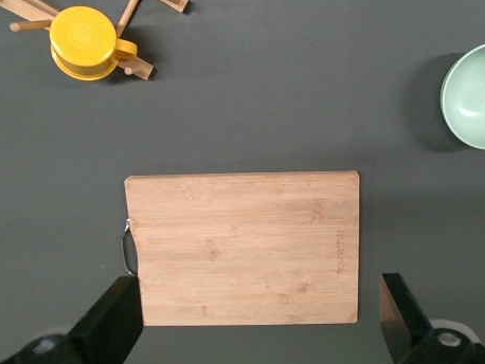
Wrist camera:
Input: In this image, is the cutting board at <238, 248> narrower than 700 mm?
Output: Yes.
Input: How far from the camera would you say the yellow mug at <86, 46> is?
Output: Approximately 446 mm.
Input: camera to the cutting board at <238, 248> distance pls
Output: Approximately 596 mm.
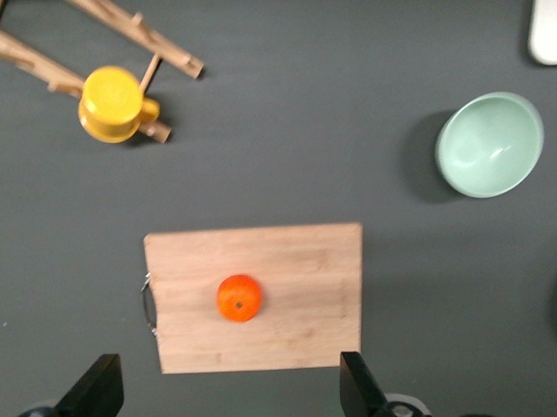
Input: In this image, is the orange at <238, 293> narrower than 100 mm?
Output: Yes.
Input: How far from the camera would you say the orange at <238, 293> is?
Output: Approximately 536 mm.
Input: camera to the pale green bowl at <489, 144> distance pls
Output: Approximately 534 mm.
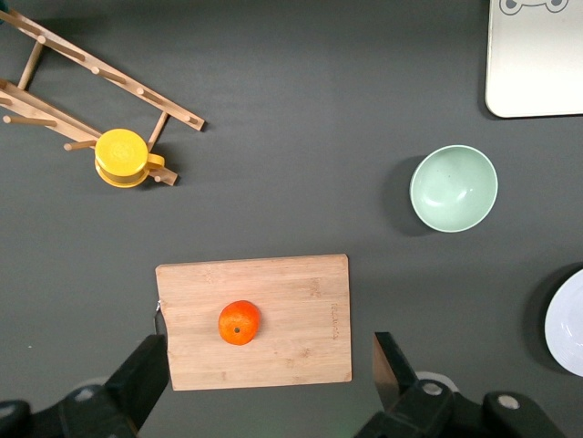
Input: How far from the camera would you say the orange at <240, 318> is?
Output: Approximately 567 mm.
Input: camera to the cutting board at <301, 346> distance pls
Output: Approximately 629 mm.
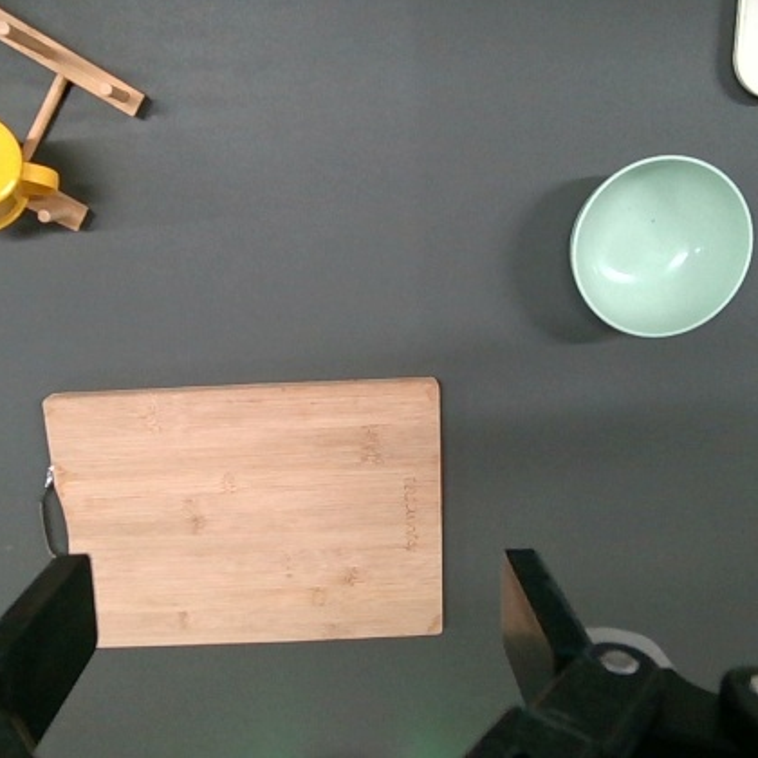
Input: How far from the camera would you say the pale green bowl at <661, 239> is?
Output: Approximately 553 mm.
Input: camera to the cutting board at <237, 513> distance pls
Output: Approximately 601 mm.
